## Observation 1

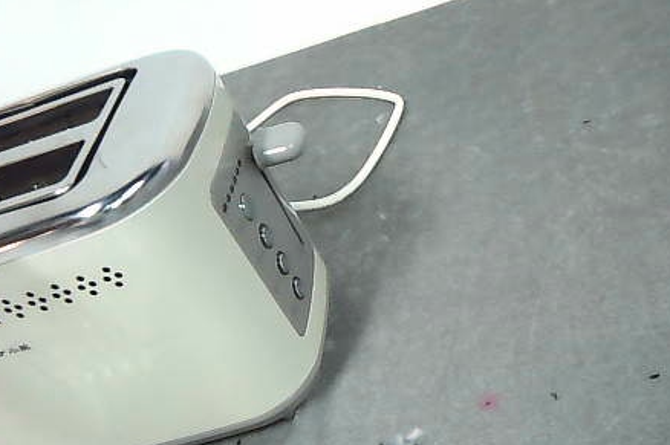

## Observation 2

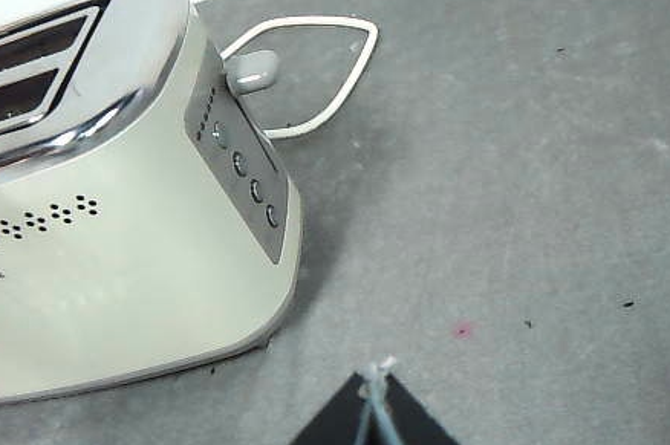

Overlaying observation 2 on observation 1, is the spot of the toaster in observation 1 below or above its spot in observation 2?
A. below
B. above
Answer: A.
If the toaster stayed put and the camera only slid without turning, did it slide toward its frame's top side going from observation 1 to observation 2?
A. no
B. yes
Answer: A.
